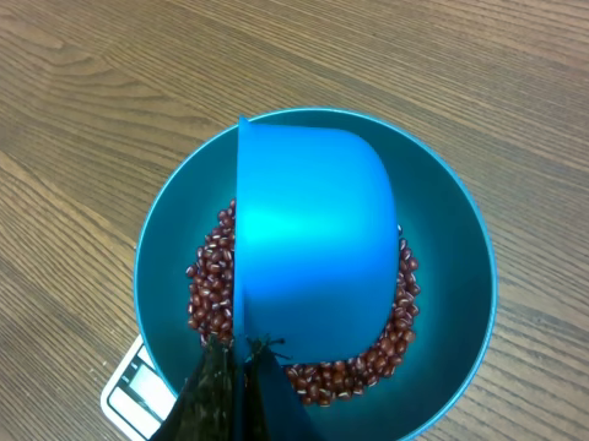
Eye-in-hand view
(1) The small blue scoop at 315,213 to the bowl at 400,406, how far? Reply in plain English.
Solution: The direct distance between the small blue scoop at 315,213 and the bowl at 400,406 works out to 130 mm.
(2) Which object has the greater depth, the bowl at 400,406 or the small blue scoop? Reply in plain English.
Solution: Out of the bowl at 400,406 and the small blue scoop, the one further from the camera is the bowl.
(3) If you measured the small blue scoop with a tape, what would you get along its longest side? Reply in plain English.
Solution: Based on the photo, the length of the small blue scoop is estimated at 74 mm.
